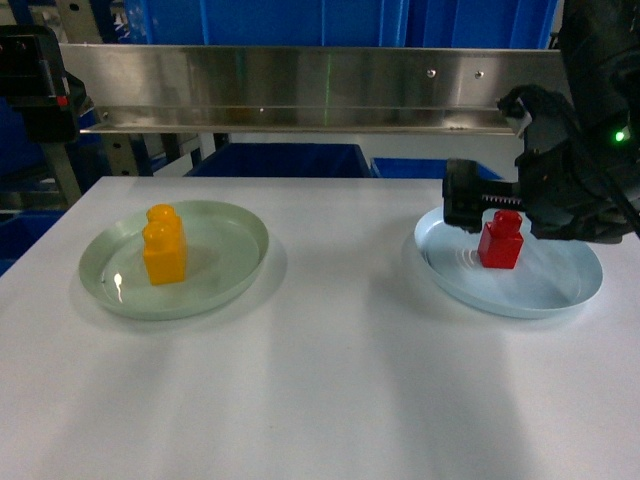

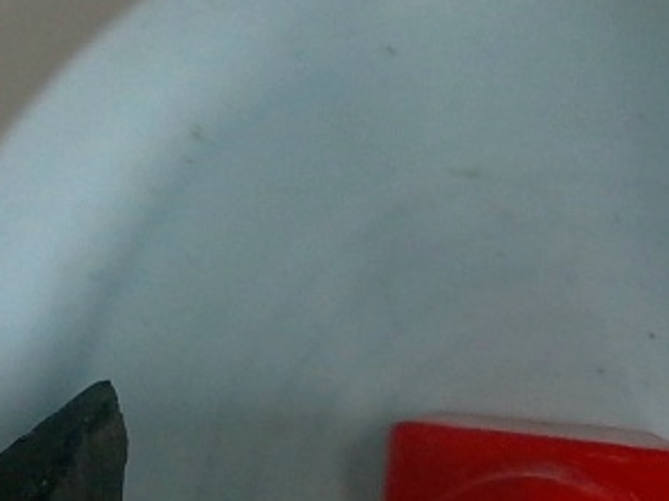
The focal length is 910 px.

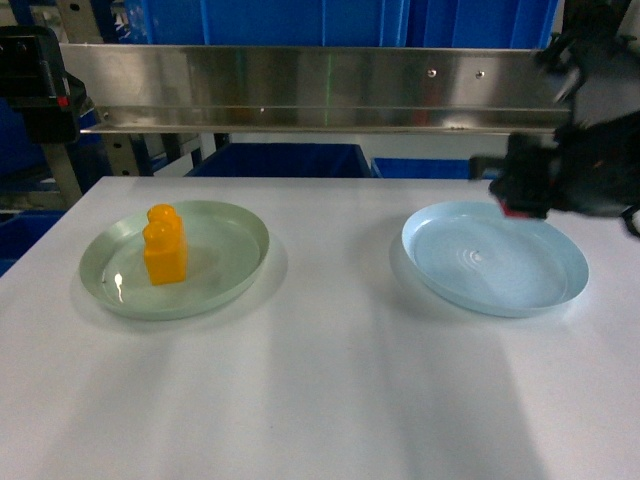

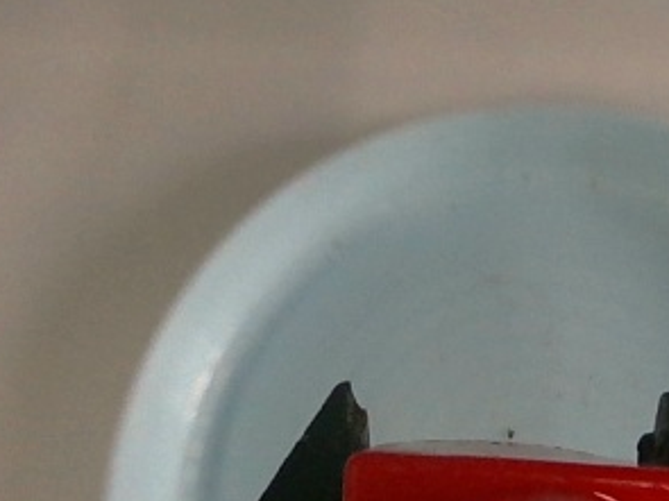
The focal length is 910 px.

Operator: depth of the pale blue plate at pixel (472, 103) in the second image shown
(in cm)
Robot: 13.3 centimetres
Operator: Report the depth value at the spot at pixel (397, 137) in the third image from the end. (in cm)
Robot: 13.5 centimetres
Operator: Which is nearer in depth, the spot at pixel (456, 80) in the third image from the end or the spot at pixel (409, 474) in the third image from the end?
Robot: The spot at pixel (409, 474) in the third image from the end
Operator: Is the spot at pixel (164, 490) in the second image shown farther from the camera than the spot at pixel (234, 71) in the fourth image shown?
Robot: No
